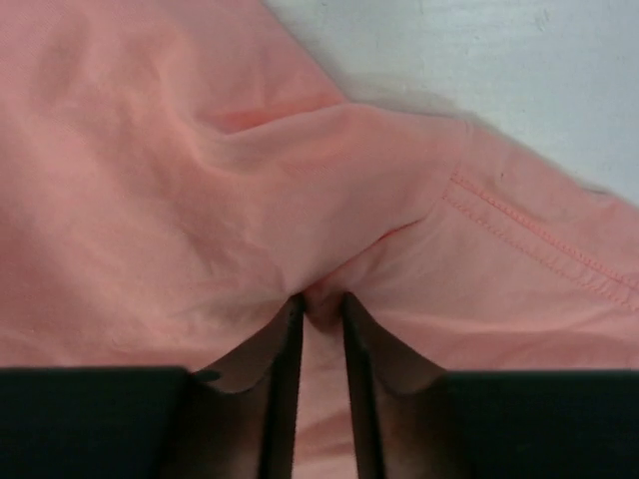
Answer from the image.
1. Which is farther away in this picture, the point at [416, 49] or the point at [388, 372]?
The point at [416, 49]
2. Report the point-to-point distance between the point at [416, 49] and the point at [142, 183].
10 cm
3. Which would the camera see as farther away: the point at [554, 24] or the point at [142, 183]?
The point at [142, 183]
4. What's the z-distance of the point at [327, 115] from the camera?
12 cm
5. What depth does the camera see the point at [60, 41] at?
12 cm
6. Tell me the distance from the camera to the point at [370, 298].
14 cm
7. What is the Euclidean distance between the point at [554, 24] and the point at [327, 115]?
7 cm
